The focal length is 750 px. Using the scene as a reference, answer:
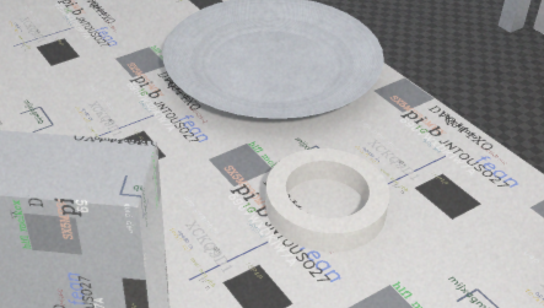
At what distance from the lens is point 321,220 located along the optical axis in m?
0.668

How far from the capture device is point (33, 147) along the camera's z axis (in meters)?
0.448

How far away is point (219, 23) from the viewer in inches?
36.63

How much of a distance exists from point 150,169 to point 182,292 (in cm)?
21.6

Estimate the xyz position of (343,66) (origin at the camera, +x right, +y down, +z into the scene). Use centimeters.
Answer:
(8.2, -10.1, 87.7)

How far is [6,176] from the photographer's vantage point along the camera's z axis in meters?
0.428

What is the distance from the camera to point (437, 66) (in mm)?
2400

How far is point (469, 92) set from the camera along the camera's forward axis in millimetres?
2303

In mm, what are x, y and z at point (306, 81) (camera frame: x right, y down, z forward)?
(38, -83, 858)

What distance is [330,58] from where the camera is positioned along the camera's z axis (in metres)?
0.895

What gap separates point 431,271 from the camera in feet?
2.170

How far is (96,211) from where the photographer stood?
0.420 metres

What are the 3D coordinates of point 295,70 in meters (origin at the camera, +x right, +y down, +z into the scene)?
(0.027, -0.097, 0.874)
